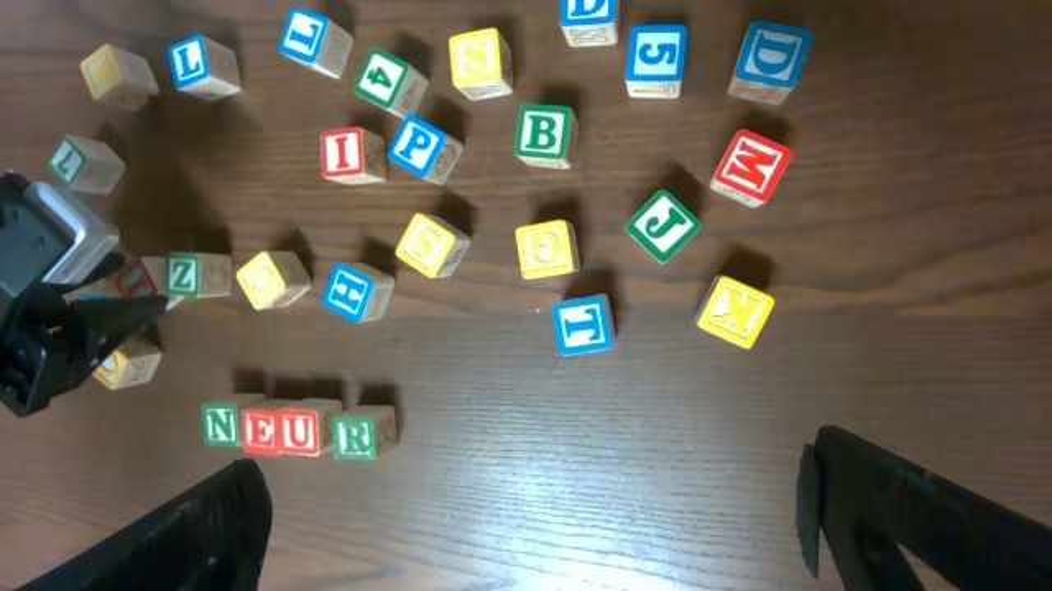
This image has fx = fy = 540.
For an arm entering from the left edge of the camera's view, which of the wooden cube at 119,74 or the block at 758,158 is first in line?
the wooden cube
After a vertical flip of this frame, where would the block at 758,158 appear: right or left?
right
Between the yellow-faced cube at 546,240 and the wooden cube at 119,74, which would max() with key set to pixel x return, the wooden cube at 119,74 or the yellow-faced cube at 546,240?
the yellow-faced cube
